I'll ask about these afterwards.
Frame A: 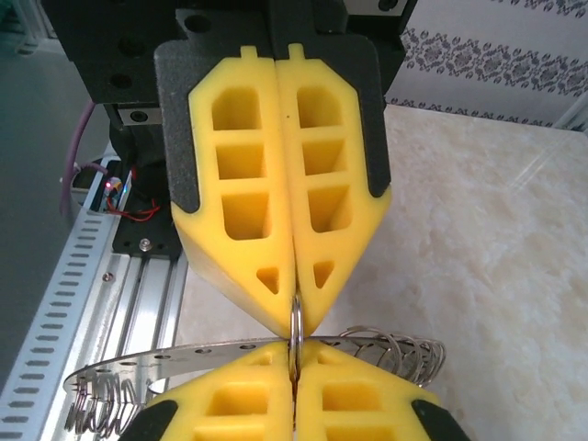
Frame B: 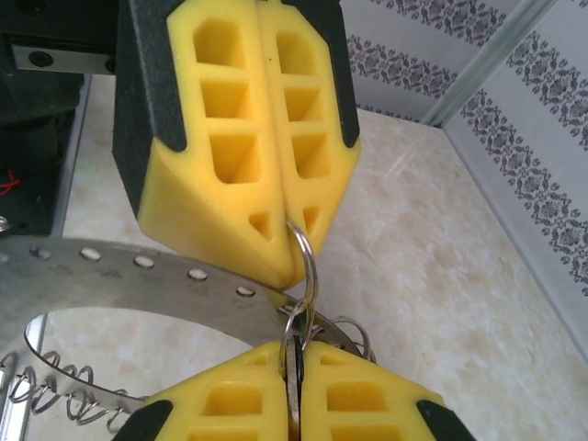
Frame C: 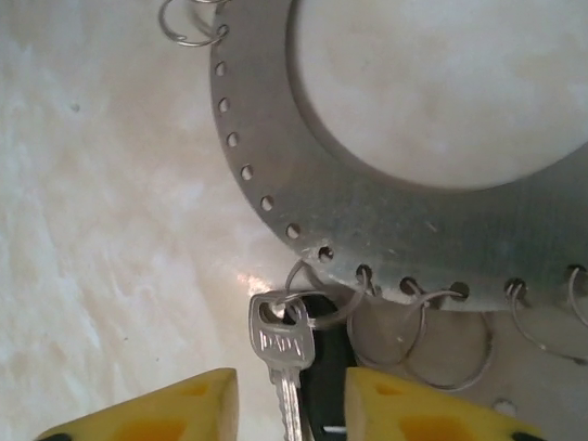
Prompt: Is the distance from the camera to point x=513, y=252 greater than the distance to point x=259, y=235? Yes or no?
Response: No.

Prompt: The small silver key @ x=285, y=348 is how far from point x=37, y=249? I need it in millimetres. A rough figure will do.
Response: 127

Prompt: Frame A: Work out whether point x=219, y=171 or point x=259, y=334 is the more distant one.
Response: point x=259, y=334

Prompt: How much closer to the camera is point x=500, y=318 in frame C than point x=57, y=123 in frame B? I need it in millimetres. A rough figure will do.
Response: 302

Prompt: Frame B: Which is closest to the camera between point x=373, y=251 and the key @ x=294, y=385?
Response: key @ x=294, y=385

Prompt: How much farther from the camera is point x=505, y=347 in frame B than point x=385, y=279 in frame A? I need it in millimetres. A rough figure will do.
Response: 72

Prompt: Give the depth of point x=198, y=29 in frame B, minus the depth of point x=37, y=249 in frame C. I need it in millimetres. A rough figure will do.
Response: -109

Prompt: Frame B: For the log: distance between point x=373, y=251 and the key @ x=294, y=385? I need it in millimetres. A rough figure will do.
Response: 446

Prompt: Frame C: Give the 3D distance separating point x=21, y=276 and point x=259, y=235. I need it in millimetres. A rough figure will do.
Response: 124

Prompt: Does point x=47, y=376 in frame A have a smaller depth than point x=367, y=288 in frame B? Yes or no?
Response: Yes.

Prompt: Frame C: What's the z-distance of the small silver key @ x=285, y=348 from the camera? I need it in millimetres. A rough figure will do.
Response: 115

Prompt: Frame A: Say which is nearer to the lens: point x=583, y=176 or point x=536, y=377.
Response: point x=536, y=377

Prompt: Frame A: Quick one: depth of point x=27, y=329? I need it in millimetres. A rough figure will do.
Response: 326

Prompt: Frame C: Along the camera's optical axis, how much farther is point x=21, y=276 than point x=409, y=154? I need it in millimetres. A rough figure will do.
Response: 76

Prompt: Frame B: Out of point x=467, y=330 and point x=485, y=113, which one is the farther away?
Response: point x=485, y=113

